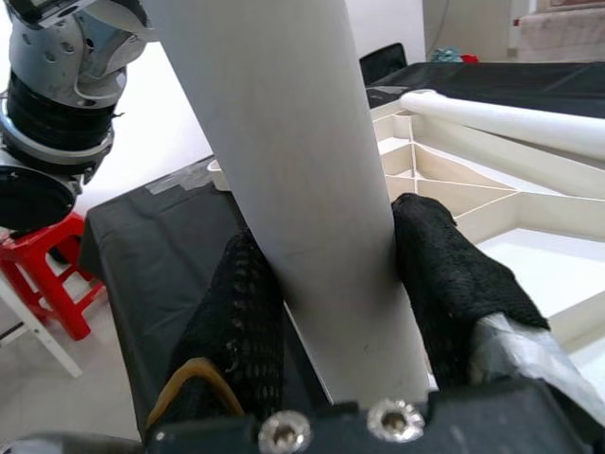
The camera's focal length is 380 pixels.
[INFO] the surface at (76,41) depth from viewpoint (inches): 8
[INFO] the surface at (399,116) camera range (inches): 22
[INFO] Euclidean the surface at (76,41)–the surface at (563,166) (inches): 15
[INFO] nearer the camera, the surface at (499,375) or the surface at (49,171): surface at (499,375)
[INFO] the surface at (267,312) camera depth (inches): 3
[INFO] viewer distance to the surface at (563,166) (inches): 13
